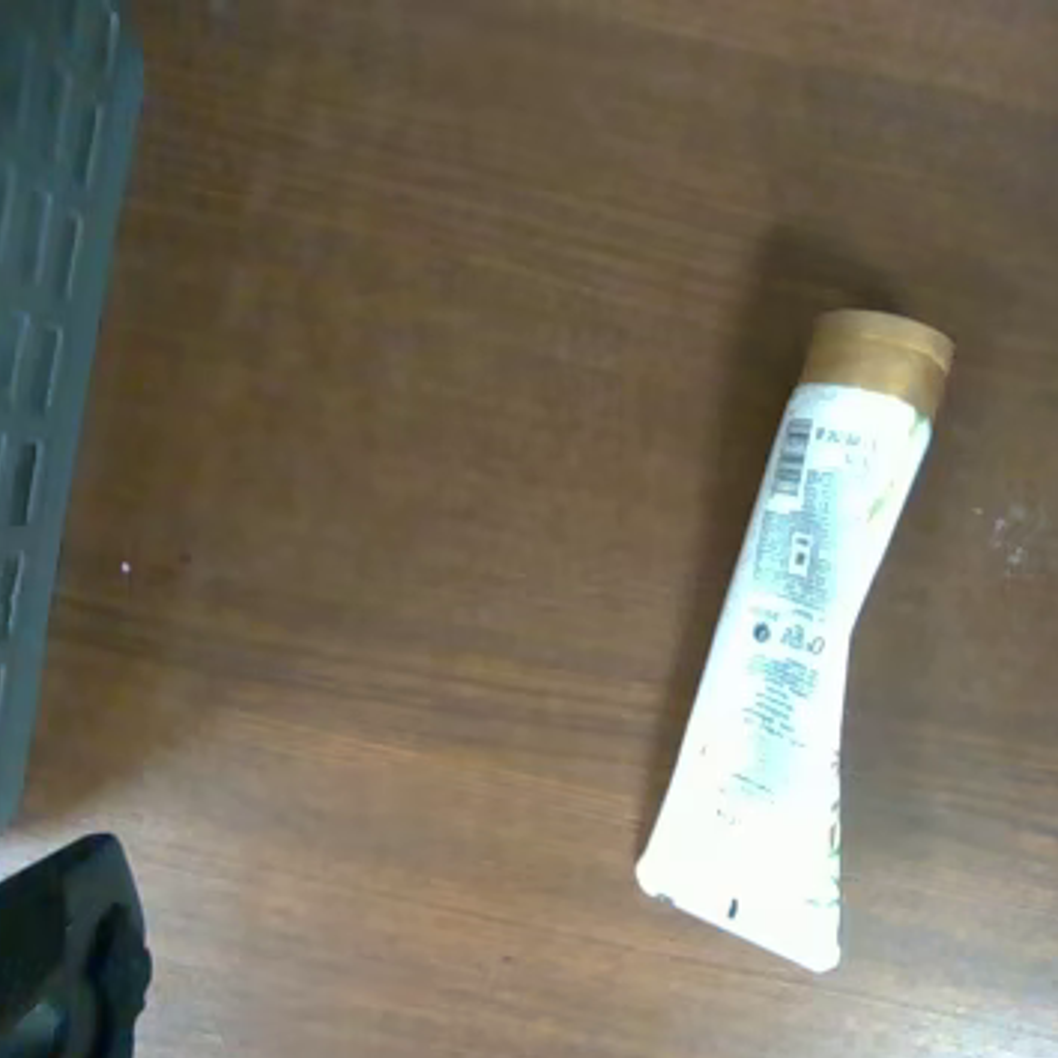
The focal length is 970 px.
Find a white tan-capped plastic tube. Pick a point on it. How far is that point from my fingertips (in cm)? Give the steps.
Where the fingertips would meet: pixel (614, 884), depth ≈ 9.5 cm
White tan-capped plastic tube: pixel (745, 841), depth ≈ 32.4 cm
Forward = object depth − fingertip depth = 32.4 − 9.5 = 22.9 cm
Right of the fingertips ≈ 4.1 cm
Down from the fingertips ≈ 6.7 cm
Total distance = √(forward² + right² + down²) = √(22.9² + 4.1² + 6.7²) = 24.2 cm
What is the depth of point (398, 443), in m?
0.355
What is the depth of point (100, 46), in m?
0.312
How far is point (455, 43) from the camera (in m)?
0.358
